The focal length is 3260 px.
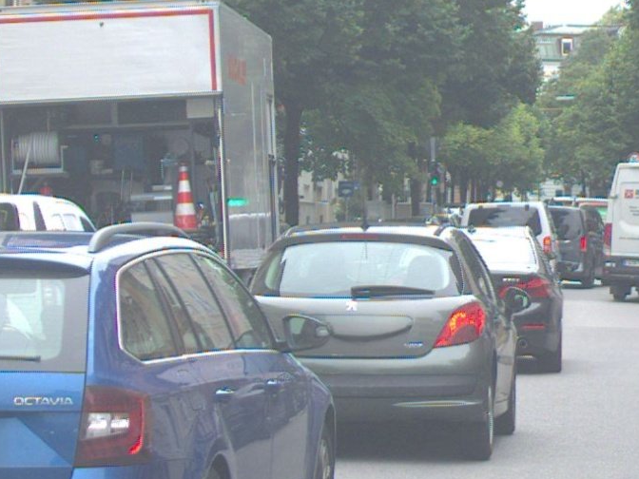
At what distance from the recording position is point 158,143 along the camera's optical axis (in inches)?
1463

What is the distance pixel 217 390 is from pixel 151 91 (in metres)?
24.0

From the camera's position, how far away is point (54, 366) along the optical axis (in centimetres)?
1032

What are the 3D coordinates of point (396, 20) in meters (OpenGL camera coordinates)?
(1.32, 3.69, -55.14)

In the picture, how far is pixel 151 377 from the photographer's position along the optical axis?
10.6 m

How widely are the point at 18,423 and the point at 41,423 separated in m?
0.07

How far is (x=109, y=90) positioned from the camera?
115 feet

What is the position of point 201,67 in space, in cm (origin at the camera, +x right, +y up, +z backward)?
(-127, 182, -3493)

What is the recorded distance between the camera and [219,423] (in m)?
10.7

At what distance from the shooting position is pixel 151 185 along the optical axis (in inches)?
1474

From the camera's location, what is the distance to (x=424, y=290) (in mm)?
19654

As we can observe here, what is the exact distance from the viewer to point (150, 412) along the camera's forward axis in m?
10.6

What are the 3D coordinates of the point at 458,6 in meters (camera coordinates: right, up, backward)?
(2.73, 4.55, -63.88)

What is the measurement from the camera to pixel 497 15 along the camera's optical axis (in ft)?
214
